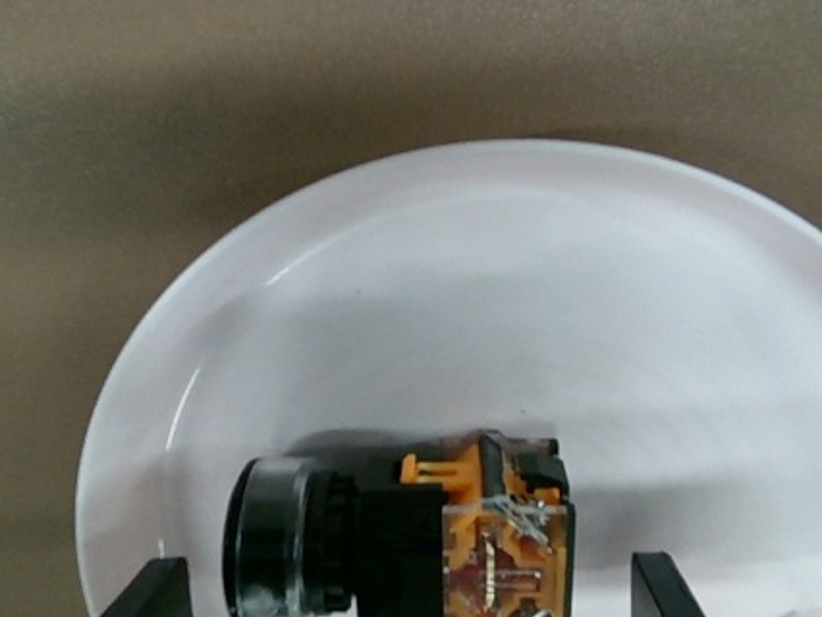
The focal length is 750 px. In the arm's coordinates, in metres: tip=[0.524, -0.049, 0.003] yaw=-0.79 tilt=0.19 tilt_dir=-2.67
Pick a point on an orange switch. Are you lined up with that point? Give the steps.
Orange switch: pixel (406, 548)
Going straight down, the gripper lands at: (410, 567)
Offset right in the image: about 0.002 m
Offset up in the image: about 0.019 m
Image right, in the arm's axes = (cos(yaw), sin(yaw)) = (cos(-0.79), sin(-0.79)) = (0.704, -0.710)
Image up, in the arm's axes = (-sin(yaw), cos(yaw)) = (0.710, 0.704)
Move = offset right * image right + offset up * image up = 0.002 * (0.704, -0.710) + 0.019 * (0.710, 0.704) = (0.015, 0.012) m
Goal = tip + move = (0.524, -0.049) + (0.015, 0.012) = (0.539, -0.037) m
Distance to move = sqrt(0.015^2 + 0.012^2) = 0.019 m
Lined up (within 0.02 m)? 0.019 < 0.02, so yes
